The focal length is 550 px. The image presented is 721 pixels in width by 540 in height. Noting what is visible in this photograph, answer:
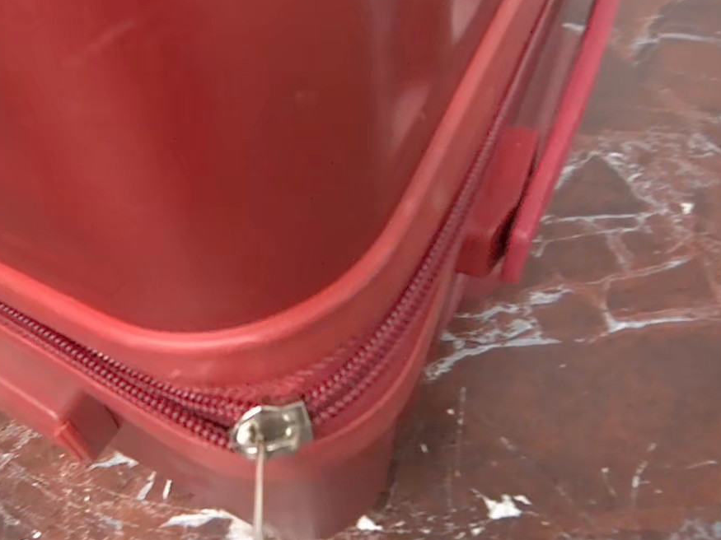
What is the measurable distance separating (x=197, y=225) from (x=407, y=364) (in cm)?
6.8

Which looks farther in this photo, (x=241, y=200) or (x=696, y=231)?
(x=696, y=231)

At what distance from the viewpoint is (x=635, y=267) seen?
0.912 ft

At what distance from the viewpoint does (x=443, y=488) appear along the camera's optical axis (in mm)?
221

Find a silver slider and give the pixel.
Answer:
(270, 430)

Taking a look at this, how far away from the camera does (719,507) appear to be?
22.1 cm

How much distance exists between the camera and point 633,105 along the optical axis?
1.103 ft

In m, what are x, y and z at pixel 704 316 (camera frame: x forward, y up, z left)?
(0.264, -0.018, -0.138)

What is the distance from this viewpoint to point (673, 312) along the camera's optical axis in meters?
0.27

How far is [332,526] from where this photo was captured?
195 millimetres

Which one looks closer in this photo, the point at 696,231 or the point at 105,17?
the point at 105,17

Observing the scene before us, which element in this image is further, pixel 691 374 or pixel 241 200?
pixel 691 374

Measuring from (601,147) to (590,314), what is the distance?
97mm

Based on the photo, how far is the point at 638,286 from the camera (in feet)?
0.90

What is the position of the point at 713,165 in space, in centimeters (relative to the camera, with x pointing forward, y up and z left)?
(31.1, 4.7, -16.6)

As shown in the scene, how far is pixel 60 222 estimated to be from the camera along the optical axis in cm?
6.5

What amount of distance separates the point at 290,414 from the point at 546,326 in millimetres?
194

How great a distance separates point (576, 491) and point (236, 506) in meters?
0.13
